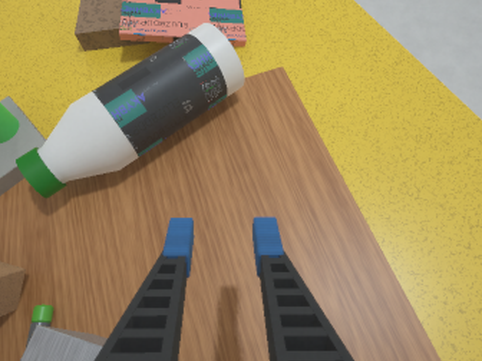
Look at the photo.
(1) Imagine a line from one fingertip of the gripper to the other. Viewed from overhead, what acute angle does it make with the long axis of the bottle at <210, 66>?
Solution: 37°
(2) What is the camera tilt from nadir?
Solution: 26°
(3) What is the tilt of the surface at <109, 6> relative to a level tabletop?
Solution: 0°
